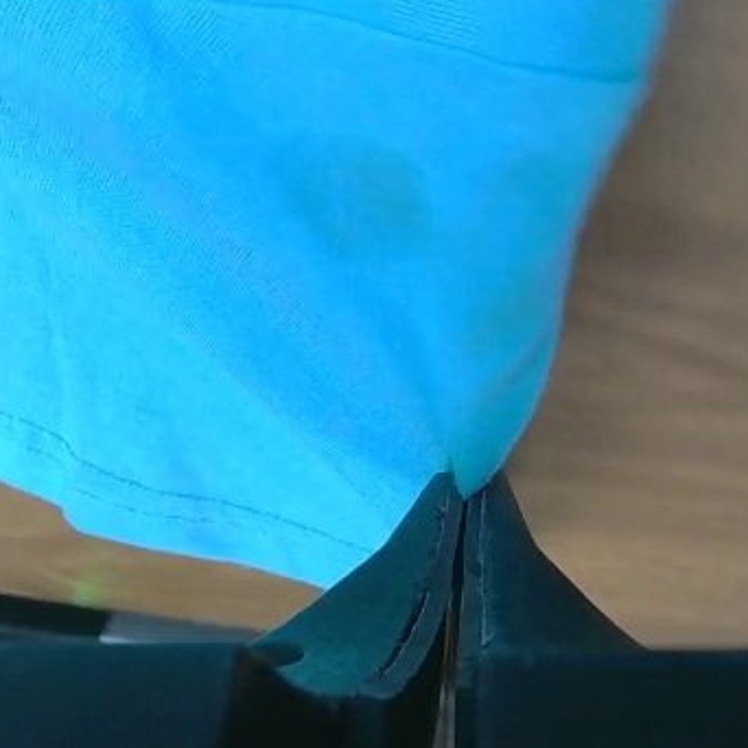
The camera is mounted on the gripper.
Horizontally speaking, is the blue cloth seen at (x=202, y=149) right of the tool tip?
No
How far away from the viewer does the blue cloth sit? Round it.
I'd say 14 centimeters.
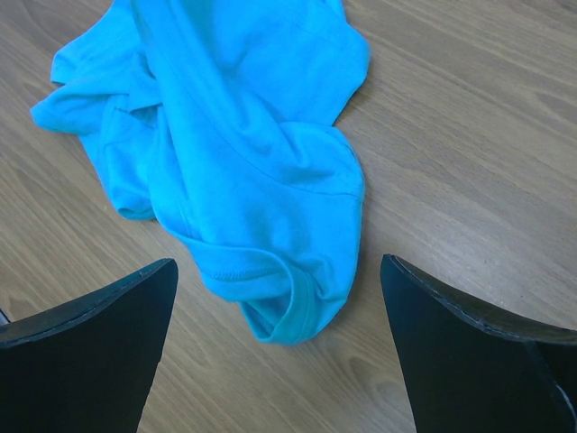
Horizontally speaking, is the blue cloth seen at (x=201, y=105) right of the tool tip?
No
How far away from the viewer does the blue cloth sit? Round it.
I'd say 22 centimeters.
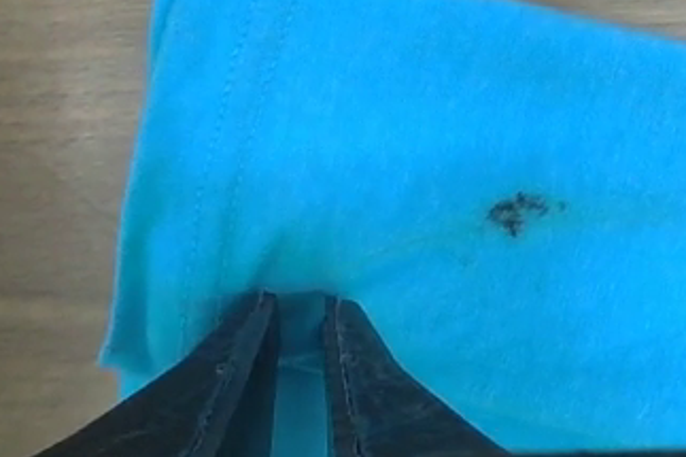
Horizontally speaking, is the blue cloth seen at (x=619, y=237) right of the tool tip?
Yes
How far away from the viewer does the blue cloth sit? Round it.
I'd say 15 centimeters.
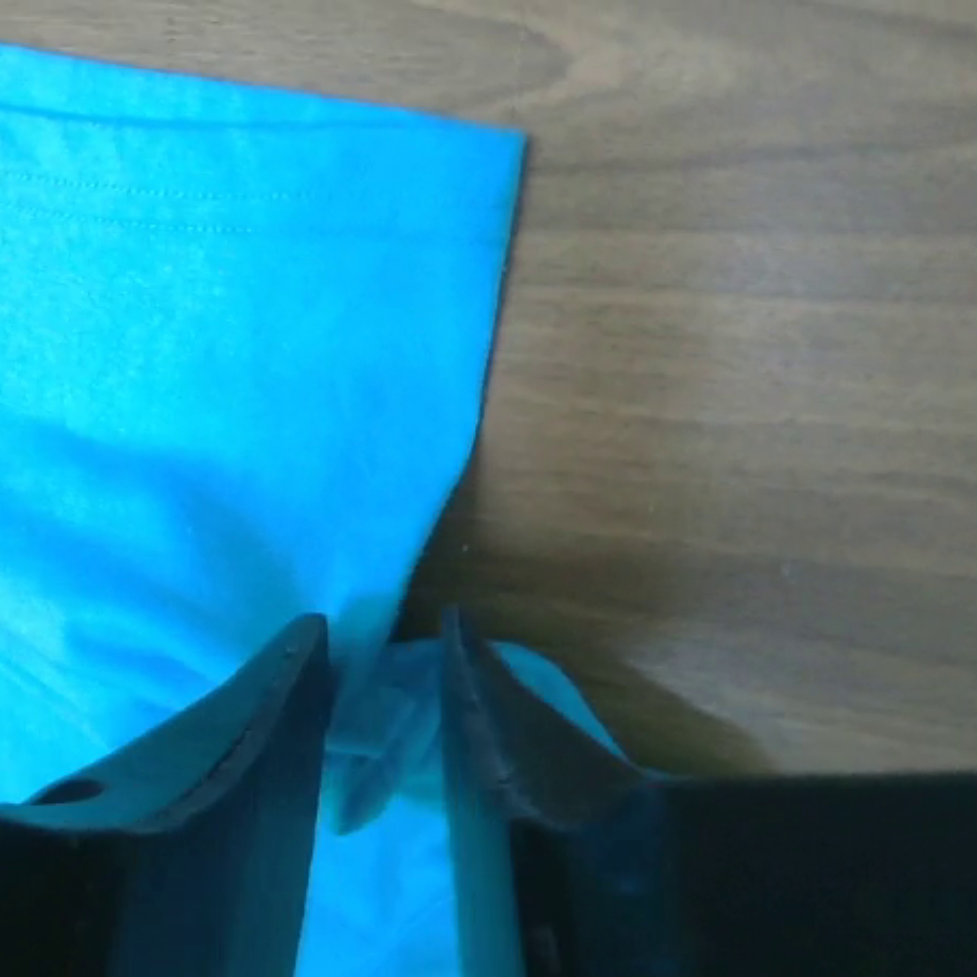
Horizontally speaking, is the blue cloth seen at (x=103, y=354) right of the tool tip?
No
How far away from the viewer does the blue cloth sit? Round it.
I'd say 18 centimeters.
